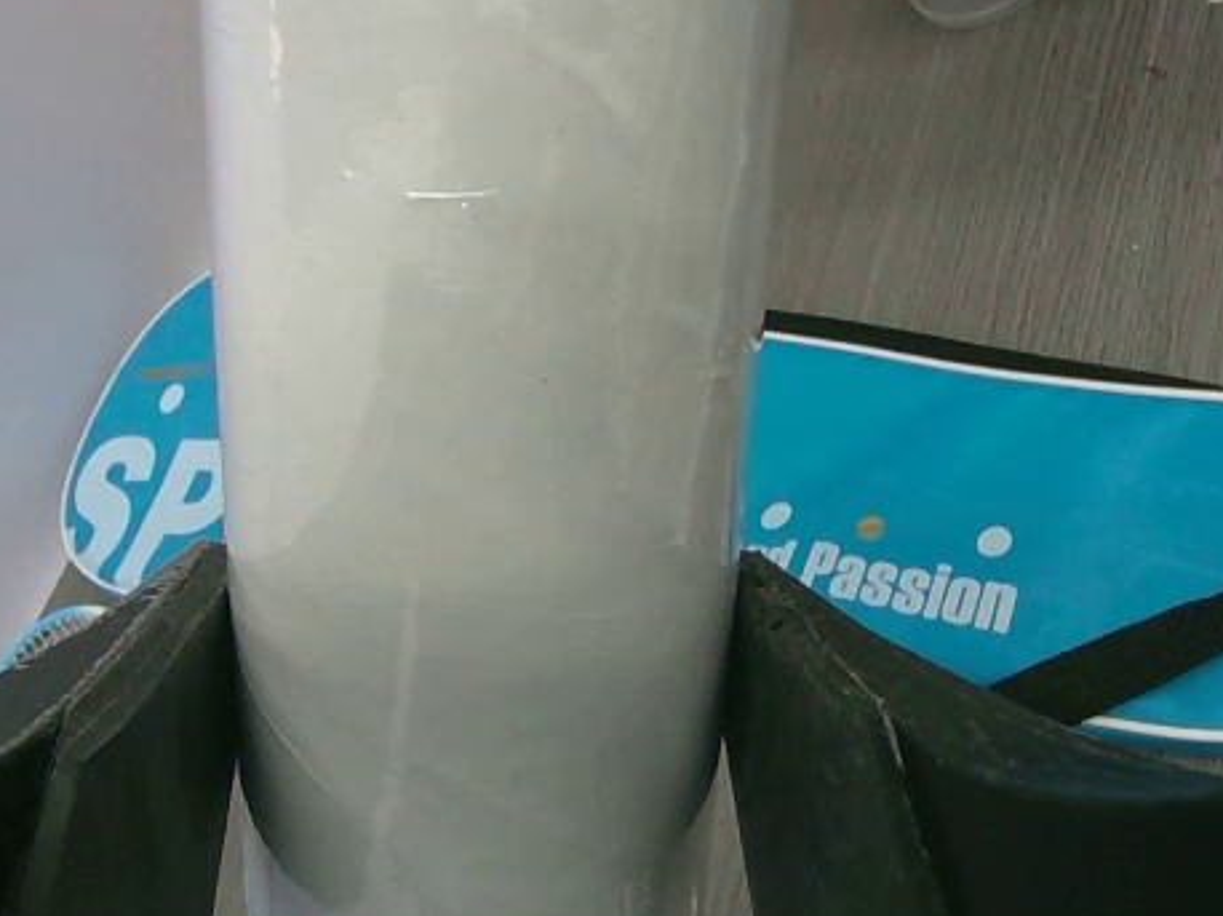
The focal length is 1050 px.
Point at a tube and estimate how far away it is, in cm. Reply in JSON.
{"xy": [495, 17], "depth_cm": 9.0}
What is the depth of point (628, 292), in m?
0.10
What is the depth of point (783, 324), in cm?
41.8
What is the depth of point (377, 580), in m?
0.10
